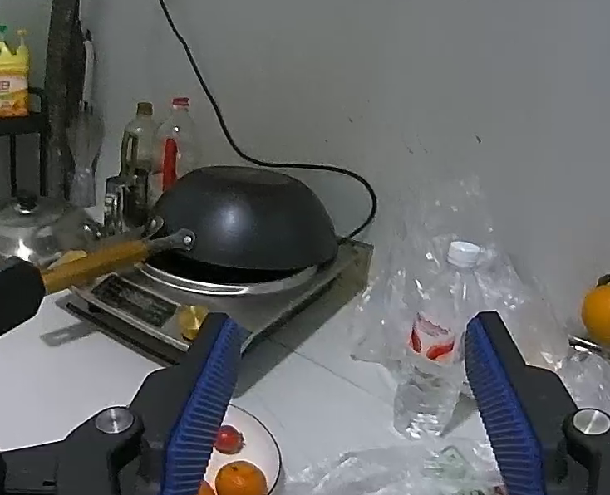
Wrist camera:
Query: Work out how far the surface at 538,159 is from the camera's viewpoint.
[a] 28.9 inches [b] 121.3 inches [c] 59.2 inches
Result: a
Query: So how far away from us is the surface at 310,68 in this picture?
[a] 3.9 inches [b] 35.1 inches [c] 16.9 inches [d] 8.1 inches
Result: b
Query: Estimate how far from the lens the surface at 33,13 is.
[a] 71.6 inches [b] 16.9 inches [c] 27.3 inches [d] 44.2 inches
Result: d
